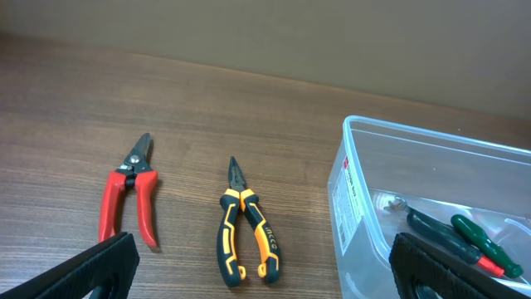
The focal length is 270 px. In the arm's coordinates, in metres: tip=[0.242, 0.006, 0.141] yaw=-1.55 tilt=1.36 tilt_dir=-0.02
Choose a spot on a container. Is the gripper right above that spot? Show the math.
Container: at (456, 174)
Going straight down, the gripper lands: below the image
Gap right in the image ≈ 0.262 m
Gap up in the image ≈ 0.192 m
Image right, in the arm's axes = (cos(yaw), sin(yaw)) = (cos(-1.55), sin(-1.55)) = (0.021, -1.000)
Image up, in the arm's axes = (-sin(yaw), cos(yaw)) = (1.000, 0.021)
Move = gap right * image right + gap up * image up = 0.262 * (0.021, -1.000) + 0.192 * (1.000, 0.021) = (0.198, -0.258) m
Target = tip + move = (0.242, 0.006) + (0.198, -0.258) = (0.440, -0.252) m
Distance to move = sqrt(0.198^2 + (-0.258)^2) = 0.325 m
Lined up (within 0.02 m)? 0.325 >= 0.02, so no
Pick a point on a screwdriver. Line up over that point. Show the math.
Screwdriver: at (467, 228)
Going straight down, the gripper lands: below the image
Gap right in the image ≈ 0.250 m
Gap up in the image ≈ 0.125 m
Image right, in the arm's axes = (cos(yaw), sin(yaw)) = (cos(-1.55), sin(-1.55)) = (0.021, -1.000)
Image up, in the arm's axes = (-sin(yaw), cos(yaw)) = (1.000, 0.021)
Move = gap right * image right + gap up * image up = 0.250 * (0.021, -1.000) + 0.125 * (1.000, 0.021) = (0.130, -0.247) m
Target = tip + move = (0.242, 0.006) + (0.130, -0.247) = (0.372, -0.241) m
Distance to move = sqrt(0.130^2 + (-0.247)^2) = 0.279 m
Already lined up (within 0.02 m)? 0.279 >= 0.02, so no
